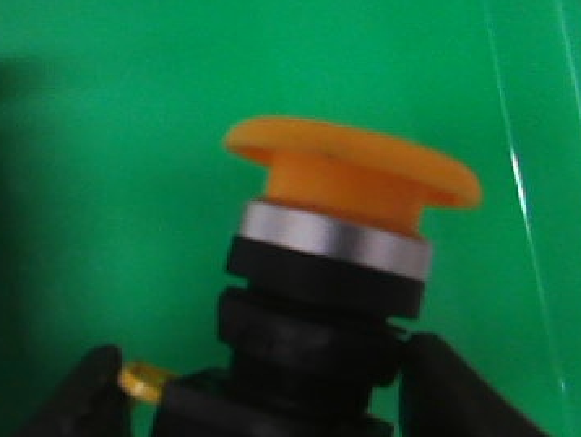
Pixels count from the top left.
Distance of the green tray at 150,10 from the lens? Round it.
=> 27 cm
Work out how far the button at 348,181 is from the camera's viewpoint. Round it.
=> 11 cm
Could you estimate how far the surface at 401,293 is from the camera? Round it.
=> 11 cm
